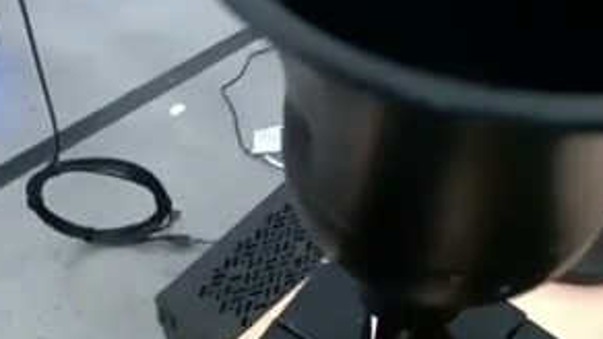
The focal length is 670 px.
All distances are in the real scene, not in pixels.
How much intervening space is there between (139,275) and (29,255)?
0.814ft

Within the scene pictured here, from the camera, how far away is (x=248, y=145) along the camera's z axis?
1.691 meters

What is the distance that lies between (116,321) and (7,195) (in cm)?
45.1

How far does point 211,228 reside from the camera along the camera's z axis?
4.963ft

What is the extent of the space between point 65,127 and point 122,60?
293 mm

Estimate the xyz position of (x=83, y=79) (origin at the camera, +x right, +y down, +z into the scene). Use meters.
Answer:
(-0.611, -0.253, 1.866)

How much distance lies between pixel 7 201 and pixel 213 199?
47.7 centimetres

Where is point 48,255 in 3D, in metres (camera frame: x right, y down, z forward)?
(-0.546, 0.184, 1.450)

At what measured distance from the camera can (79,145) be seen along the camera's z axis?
168.5cm

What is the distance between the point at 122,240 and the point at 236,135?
1.339 ft

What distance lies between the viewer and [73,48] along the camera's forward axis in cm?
195.6

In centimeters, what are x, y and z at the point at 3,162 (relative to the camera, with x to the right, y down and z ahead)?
(-72.9, -1.9, 163.1)

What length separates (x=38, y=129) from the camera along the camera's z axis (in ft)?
5.620

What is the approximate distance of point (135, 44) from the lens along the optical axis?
197.8 centimetres

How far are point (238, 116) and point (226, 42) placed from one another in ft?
1.107

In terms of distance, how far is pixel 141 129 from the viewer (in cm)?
172.6

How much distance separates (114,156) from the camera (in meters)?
1.659

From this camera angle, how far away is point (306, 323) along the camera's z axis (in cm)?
7.5
